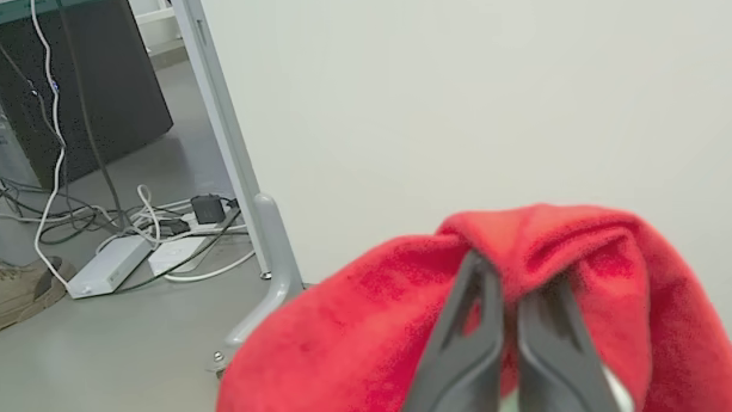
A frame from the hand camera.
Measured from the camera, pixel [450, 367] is 7.3 centimeters away.
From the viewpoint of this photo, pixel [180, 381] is 98.3 centimeters away.
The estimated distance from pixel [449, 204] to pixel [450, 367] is 70.5 centimeters.
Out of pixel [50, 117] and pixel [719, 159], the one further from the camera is pixel [50, 117].
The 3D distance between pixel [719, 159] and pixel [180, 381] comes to 84.2 centimeters.
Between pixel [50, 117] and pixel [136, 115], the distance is 36.4 centimeters.
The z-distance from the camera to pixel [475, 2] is 62.9 centimeters.
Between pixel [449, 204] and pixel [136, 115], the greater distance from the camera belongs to pixel [136, 115].
